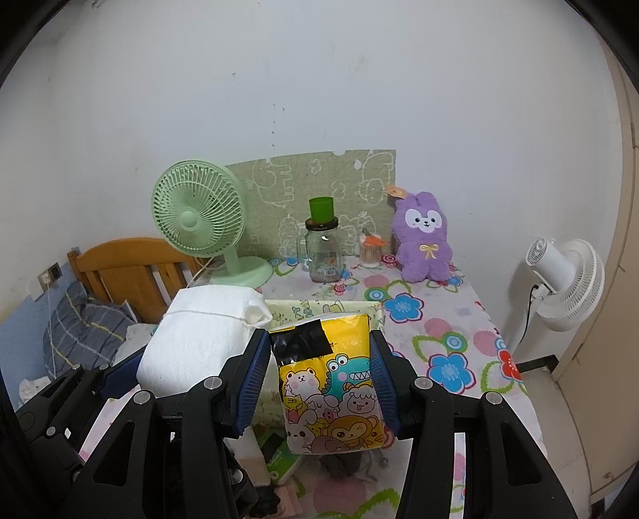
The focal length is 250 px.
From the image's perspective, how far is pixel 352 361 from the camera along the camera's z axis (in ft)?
0.35

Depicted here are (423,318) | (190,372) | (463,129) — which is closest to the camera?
(190,372)

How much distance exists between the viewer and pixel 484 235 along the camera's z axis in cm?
59.8

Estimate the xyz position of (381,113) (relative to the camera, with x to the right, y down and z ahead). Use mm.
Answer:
(153, -384, 487)

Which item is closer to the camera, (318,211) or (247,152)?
(318,211)

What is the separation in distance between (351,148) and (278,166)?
0.625 ft

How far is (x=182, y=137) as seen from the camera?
1.800ft

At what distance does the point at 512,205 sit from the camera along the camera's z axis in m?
0.54

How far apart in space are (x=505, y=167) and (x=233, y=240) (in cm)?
73.6

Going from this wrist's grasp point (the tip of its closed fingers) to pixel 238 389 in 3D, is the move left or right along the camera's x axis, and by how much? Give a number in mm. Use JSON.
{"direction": "left", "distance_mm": 28}

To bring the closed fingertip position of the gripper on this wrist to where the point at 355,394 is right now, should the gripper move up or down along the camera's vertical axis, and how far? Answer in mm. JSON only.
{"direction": "down", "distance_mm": 20}

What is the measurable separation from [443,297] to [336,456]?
0.39m

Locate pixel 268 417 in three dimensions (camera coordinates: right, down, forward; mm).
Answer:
(-58, 170, 251)

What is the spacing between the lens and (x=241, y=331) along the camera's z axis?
0.454ft

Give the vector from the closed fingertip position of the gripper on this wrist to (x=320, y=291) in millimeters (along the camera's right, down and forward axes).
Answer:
(6, 3, 410)

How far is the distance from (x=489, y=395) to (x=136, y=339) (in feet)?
2.69

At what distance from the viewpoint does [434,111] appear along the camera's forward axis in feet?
1.51

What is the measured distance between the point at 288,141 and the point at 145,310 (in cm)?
89.4

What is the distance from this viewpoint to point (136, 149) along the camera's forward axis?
56.2 centimetres

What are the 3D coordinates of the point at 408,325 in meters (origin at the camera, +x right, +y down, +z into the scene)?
(0.163, 0.093, 0.414)

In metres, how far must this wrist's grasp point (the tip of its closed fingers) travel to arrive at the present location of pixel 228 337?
0.05

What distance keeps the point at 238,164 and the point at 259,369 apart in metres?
0.62

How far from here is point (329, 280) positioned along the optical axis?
56.2 centimetres

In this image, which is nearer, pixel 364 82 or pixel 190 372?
pixel 190 372

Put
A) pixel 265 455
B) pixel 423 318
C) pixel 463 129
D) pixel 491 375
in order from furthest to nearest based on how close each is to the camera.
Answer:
1. pixel 463 129
2. pixel 423 318
3. pixel 491 375
4. pixel 265 455

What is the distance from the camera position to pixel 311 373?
111 millimetres

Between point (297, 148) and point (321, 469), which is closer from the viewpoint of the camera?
point (321, 469)
